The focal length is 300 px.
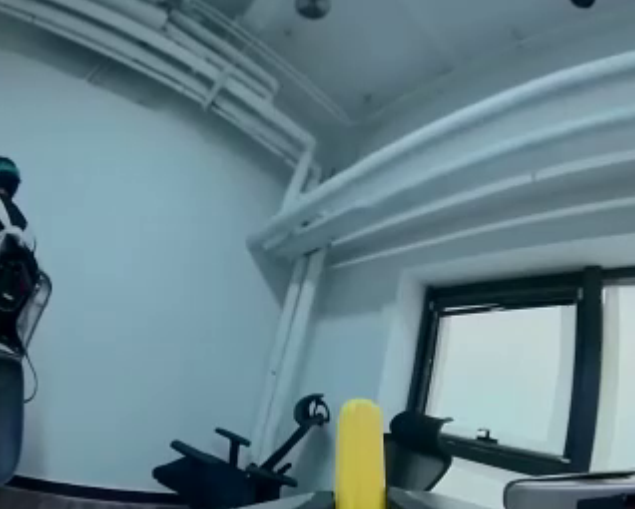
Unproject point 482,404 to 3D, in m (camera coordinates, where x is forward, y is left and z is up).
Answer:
(1.238, -0.826, -0.713)

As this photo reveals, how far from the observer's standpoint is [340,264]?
2.21m

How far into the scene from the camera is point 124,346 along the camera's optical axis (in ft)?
5.42

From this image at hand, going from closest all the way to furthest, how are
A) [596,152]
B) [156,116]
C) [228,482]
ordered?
[596,152] < [228,482] < [156,116]

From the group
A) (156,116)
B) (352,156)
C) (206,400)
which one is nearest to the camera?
(206,400)

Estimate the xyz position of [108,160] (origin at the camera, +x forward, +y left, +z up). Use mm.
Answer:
(1865, 1351, 675)

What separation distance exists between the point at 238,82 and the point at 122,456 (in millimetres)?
2501

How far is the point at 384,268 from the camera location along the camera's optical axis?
183.4cm

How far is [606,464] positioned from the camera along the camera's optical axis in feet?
2.21

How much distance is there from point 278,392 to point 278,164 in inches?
74.52

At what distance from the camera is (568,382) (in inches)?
38.68

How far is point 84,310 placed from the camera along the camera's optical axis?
1574 mm

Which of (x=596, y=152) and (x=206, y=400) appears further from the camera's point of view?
(x=206, y=400)

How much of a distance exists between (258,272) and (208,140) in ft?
3.58

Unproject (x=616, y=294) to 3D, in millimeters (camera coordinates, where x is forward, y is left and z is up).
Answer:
(993, -1323, -86)

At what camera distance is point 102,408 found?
1465 millimetres

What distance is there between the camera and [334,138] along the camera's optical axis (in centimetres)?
279.6

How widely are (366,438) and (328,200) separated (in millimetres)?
1599

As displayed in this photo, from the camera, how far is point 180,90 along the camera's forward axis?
2.02 m

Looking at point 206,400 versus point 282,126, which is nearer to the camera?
point 206,400

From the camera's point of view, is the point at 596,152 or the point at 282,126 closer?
the point at 596,152

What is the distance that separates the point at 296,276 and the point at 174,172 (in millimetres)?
1138

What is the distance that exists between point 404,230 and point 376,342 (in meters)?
0.69
